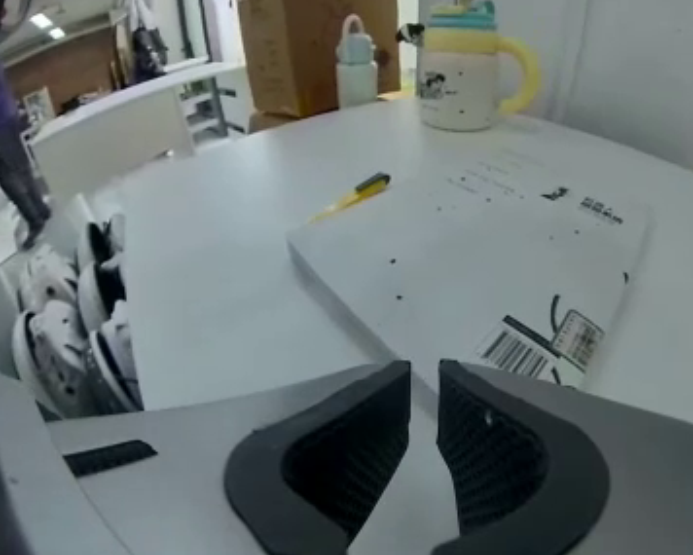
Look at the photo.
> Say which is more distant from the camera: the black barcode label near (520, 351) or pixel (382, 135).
pixel (382, 135)
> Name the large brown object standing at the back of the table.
a cardboard box
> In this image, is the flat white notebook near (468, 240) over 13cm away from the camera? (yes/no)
yes
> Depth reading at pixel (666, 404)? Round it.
9cm
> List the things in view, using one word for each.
mug, bottle, box, table, gripper, barcode, person
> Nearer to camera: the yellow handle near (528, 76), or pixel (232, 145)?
the yellow handle near (528, 76)
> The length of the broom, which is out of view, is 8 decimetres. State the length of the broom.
8 decimetres
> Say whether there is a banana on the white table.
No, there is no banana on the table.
